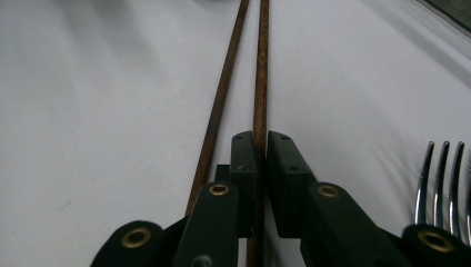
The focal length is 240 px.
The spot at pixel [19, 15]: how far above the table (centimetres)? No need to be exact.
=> about 0 cm
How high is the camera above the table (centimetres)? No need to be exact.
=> about 11 cm
